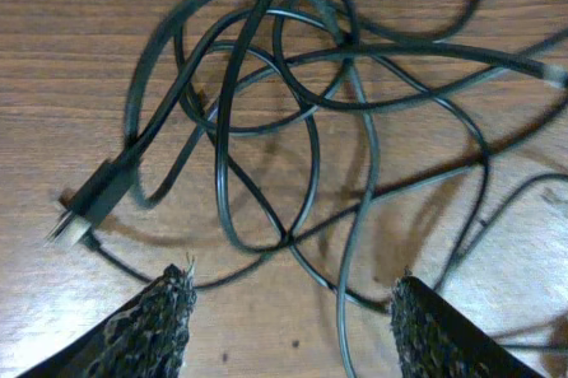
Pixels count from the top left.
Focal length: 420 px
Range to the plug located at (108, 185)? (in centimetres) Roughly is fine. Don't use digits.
nineteen centimetres
